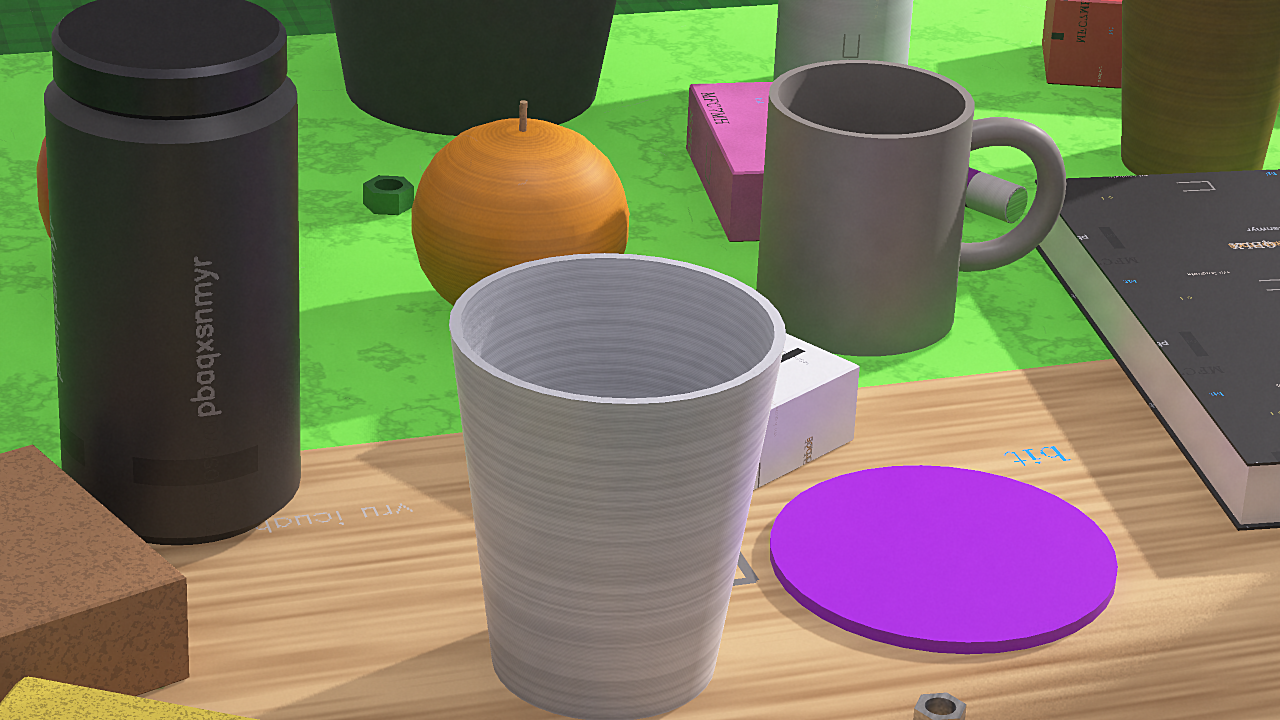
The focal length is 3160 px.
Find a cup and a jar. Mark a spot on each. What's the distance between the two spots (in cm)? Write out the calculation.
Cup: at (611, 478), depth ≈ 81.0 cm
Jar: at (176, 263), depth ≈ 88.1 cm
Gap in the image plane ≈ 13.5 cm
Depth gap = 88.1 − 81.0 = 7.1 cm
Straight-line distance = √(gap in the image plane² + depth gap²) = √(13.5² + 7.1²) = 15.3 cm
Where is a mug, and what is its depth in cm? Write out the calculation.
Pixel: (882, 203)
Opposite edges: (762, 201), (1056, 220)
Apparent size = √((1056 − 762)² + (220 − 201)²) = 295 px
Physical size ≈ 10.4 cm
Distance from the camera = focal length × physical size ÷ apparent size = 3160 × 10.4 ÷ 295 = 111.4 cm
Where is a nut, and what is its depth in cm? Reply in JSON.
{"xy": [388, 195], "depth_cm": 114.1}
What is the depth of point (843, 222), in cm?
103.8
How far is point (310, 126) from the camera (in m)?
1.214
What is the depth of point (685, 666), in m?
0.856
